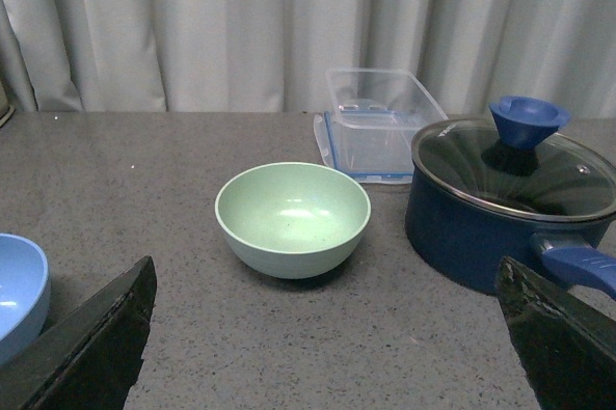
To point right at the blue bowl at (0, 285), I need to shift 243 millimeters to the left and 180 millimeters down.
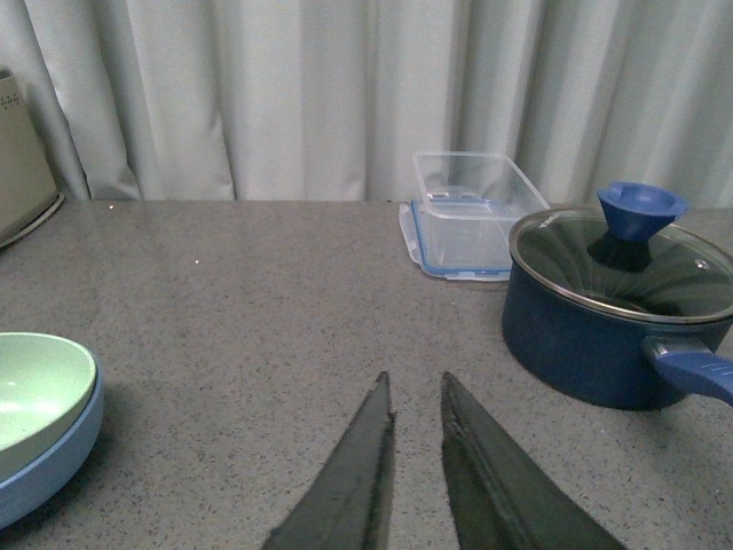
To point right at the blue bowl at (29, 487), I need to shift 186 millimeters to the left and 143 millimeters down.
